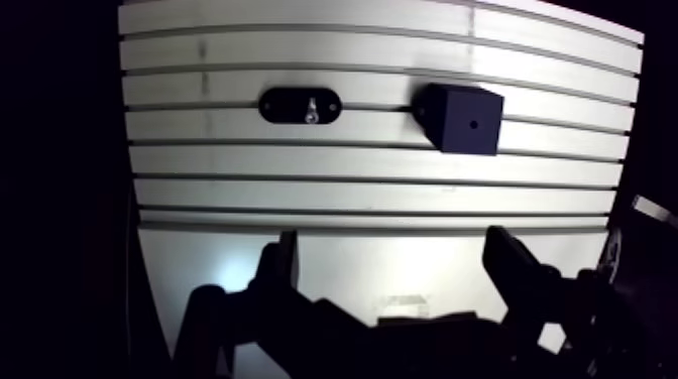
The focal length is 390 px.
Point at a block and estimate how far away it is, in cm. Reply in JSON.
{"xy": [463, 118], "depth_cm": 42.5}
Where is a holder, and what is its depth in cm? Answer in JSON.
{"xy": [276, 106], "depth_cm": 47.1}
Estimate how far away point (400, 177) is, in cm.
53.2
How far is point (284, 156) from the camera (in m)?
0.52
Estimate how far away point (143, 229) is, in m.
0.54
